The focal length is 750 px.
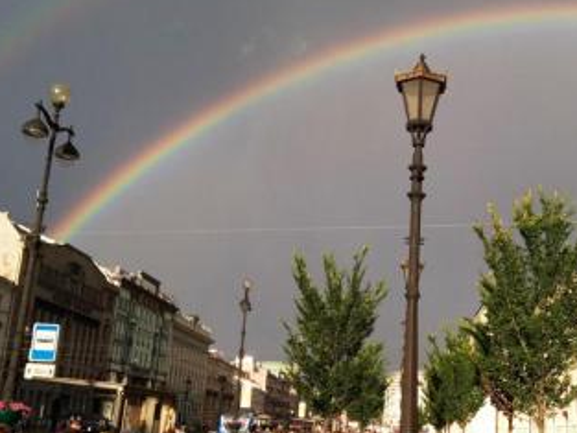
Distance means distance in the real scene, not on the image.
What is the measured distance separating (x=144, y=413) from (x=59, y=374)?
64.4m

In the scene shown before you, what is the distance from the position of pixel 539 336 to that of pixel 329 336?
12018mm

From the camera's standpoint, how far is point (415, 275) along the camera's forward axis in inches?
364

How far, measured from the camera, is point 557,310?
1998 cm

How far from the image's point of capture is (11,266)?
68.6 metres

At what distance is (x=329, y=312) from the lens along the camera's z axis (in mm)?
31076

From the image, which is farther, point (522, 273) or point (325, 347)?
point (325, 347)

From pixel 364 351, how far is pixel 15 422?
16.9m

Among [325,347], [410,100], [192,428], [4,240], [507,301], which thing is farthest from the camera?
[4,240]

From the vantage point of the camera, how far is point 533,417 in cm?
2166

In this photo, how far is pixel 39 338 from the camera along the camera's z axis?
677 inches

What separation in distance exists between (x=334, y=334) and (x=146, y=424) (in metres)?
15.5

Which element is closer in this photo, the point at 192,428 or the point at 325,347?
the point at 192,428

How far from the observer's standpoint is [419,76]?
9763mm

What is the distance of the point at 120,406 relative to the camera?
15772 millimetres

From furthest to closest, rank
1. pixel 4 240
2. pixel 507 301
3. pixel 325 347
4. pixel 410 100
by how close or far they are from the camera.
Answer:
pixel 4 240 → pixel 325 347 → pixel 507 301 → pixel 410 100

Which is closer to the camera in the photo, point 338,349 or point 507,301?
point 507,301

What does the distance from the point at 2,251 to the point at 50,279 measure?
30.4 feet

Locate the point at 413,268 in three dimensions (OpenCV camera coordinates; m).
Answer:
(1.58, 0.65, 9.24)

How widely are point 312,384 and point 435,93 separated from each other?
2255 centimetres

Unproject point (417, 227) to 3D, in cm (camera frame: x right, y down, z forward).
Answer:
(170, 15, 964)

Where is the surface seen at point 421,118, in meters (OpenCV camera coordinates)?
(1.77, -1.30, 9.78)

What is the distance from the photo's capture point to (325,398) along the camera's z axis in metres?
30.4
